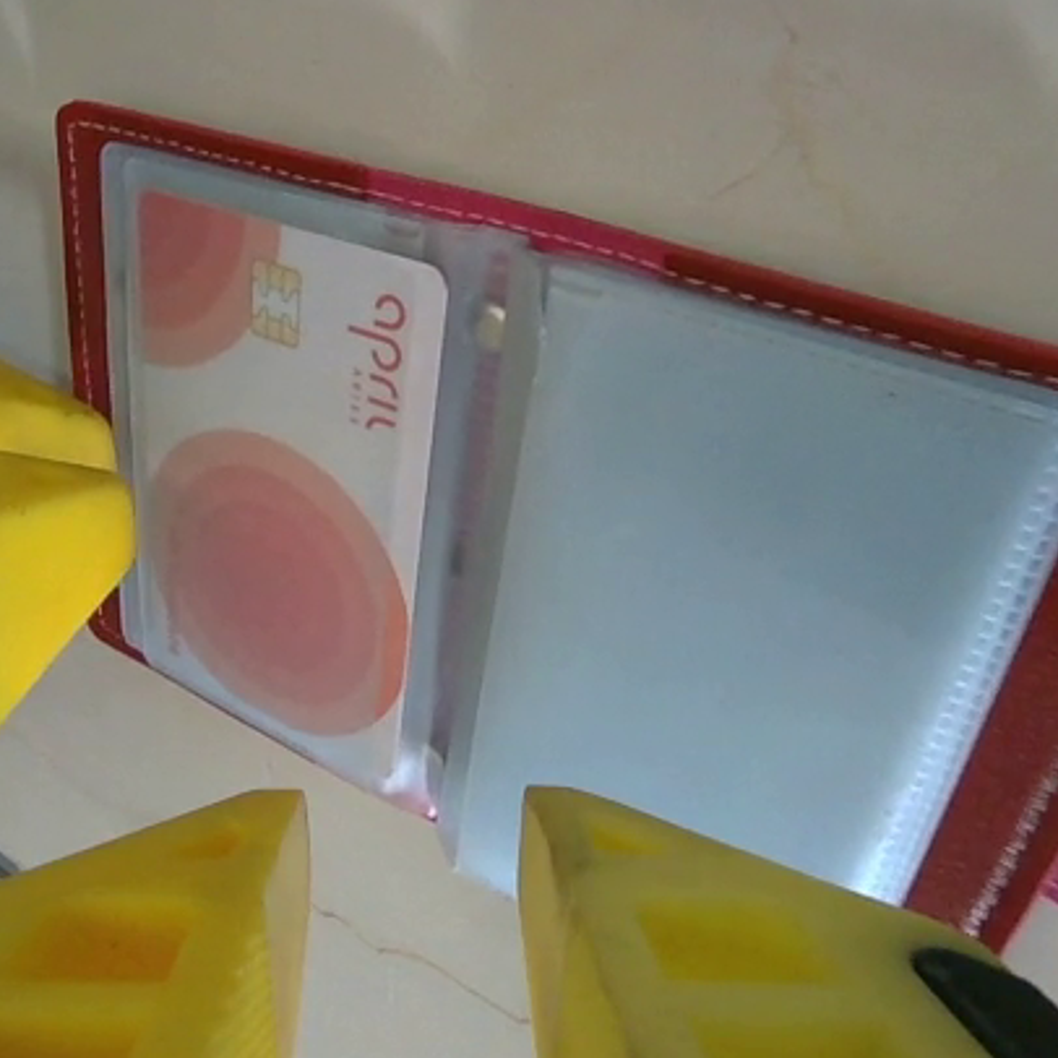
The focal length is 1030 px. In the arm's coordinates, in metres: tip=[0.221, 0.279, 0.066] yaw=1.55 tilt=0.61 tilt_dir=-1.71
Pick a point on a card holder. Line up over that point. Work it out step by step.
Card holder: at (814, 571)
Going straight down, the gripper lands at: (607, 641)
Gap right in the picture ≈ 0.022 m
Gap up in the picture ≈ 0.016 m
Picture right, in the arm's axes = (cos(yaw), sin(yaw)) = (cos(1.55), sin(1.55)) = (0.021, 1.000)
Picture up, in the arm's axes = (-sin(yaw), cos(yaw)) = (-1.000, 0.021)
Move = gap right · picture right + gap up · picture up = 0.022 · (0.021, 1.000) + 0.016 · (-1.000, 0.021) = (-0.016, 0.022) m
Goal = tip + move = (0.221, 0.279) + (-0.016, 0.022) = (0.205, 0.301) m
Distance to move = √((-0.016)² + 0.022²) = 0.027 m
Lined up before the move (within 0.02 m)? 0.027 ≥ 0.02, so no
